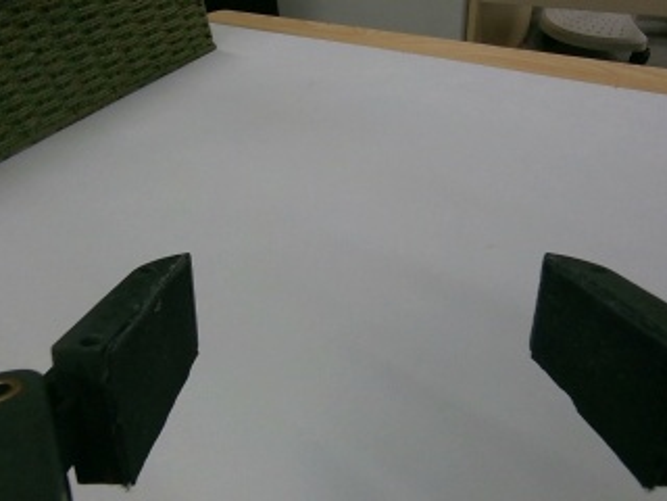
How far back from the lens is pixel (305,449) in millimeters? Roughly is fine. 190
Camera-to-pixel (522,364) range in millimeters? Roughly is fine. 207
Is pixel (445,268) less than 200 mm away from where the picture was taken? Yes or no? no
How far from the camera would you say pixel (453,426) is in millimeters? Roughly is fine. 190
